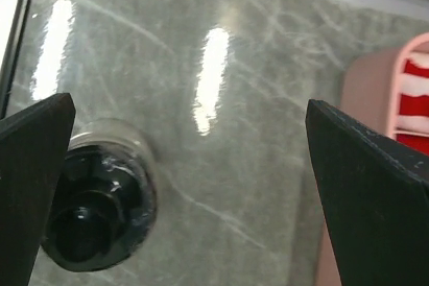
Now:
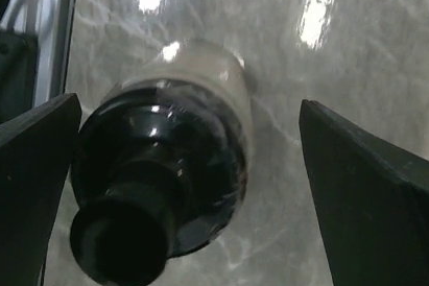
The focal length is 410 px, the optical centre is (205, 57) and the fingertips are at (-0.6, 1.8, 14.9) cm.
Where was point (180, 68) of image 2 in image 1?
[107, 135]
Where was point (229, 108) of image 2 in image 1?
[145, 161]
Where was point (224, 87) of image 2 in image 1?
[141, 148]
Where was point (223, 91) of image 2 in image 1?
[141, 151]
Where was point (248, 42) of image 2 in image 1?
[152, 121]
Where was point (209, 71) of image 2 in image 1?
[128, 138]
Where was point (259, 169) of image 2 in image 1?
[161, 224]
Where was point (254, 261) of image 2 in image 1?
out of view
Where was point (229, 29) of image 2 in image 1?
[137, 111]
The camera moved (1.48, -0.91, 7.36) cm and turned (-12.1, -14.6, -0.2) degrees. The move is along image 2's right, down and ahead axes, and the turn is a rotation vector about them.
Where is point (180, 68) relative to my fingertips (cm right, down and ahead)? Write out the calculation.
Same point in image 1: (107, 135)
Lens distortion: small
Corrected for the turn = (107, 135) rotated by (12.1, 14.6, 0.2) degrees = (214, 46)
Shift in x = 214 − 180 = 34 px
Pixels from centre = 214 − 205 = 9 px
Depth = (focal length × move right − pixels from centre × move ahead) ÷ shift = (410 × 1.48 − 9 × 7.36) ÷ 34 = (606.8 − 66.24) ÷ 34 = 540.56 ÷ 34 = 15.9 cm
Right of the camera = (x − centre x) × depth ÷ focal length = (180 − 205) × 15.9 ÷ 410 = -1.0 cm
Down from the camera = (y − centre y) × depth ÷ focal length = (68 − 57) × 15.9 ÷ 410 = 0.4 cm
Offset = (right, down, depth) − fingertips = (-1.0, 0.4, 15.9) − (-0.6, 1.8, 14.9) = (-0.4, -1.4, 1.0) cm
If I closed now, would that point be between the fingertips? no
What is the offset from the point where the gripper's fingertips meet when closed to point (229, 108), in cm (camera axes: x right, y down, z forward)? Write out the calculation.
Same point in image 1: (145, 161)
Lens distortion: small
Corrected for the turn = (145, 161) rotated by (12.1, 14.6, 0.2) degrees = (250, 72)
Shift in y = 72 − 108 = -36 px
Pixels from centre = 72 − 57 = 15 px
Depth = (focal length × move down − pixels from centre × move ahead) ÷ shift = (410 × (-0.91) − 15 × 7.36) ÷ (-36) = (-373.1 − 110.4) ÷ (-36) = -483.5 ÷ (-36) = 13.4 cm
Right of the camera = (x − centre x) × depth ÷ focal length = (229 − 205) × 13.4 ÷ 410 = 0.8 cm
Down from the camera = (y − centre y) × depth ÷ focal length = (108 − 57) × 13.4 ÷ 410 = 1.7 cm
Offset = (right, down, depth) − fingertips = (0.8, 1.7, 13.4) − (-0.6, 1.8, 14.9) = (1.4, -0.1, -1.5) cm
If I closed now, would that point be between the fingertips? maybe
